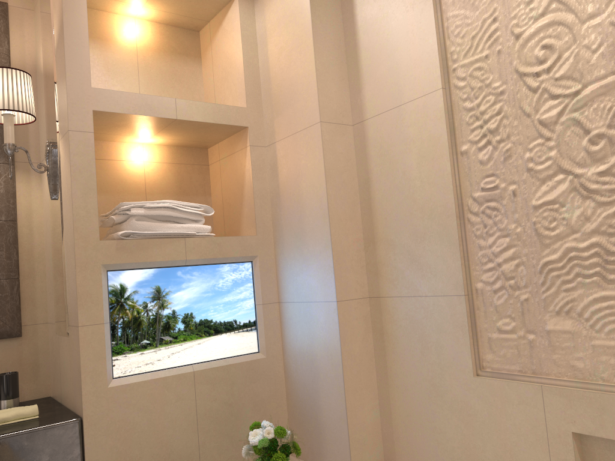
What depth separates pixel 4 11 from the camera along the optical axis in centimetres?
210

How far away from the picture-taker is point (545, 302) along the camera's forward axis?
142 cm

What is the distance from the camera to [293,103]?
2032 mm

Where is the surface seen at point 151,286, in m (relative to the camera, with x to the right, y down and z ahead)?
(-0.55, 0.20, 1.87)

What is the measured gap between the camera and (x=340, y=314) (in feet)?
6.07

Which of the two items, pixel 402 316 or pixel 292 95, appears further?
pixel 292 95

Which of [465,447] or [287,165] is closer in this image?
[465,447]

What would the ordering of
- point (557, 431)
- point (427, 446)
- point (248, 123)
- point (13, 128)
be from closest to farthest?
point (557, 431) → point (427, 446) → point (13, 128) → point (248, 123)

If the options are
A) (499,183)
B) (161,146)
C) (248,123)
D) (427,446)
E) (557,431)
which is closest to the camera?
(557,431)

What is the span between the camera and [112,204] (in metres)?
2.17

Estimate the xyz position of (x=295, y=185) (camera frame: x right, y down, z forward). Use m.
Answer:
(-0.04, -0.17, 2.03)

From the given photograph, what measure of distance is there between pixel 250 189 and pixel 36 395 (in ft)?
3.74

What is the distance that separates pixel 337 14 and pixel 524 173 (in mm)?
986

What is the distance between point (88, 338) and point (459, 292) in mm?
1178

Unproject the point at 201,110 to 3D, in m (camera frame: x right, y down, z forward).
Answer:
(-0.41, -0.46, 2.04)

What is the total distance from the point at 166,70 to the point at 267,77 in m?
0.52

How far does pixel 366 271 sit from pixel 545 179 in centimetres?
73

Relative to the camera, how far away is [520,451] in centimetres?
146

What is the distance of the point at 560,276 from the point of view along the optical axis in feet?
4.54

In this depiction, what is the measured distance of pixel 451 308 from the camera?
1636mm

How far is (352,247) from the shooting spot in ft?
6.29

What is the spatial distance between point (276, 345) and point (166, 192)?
32.1 inches
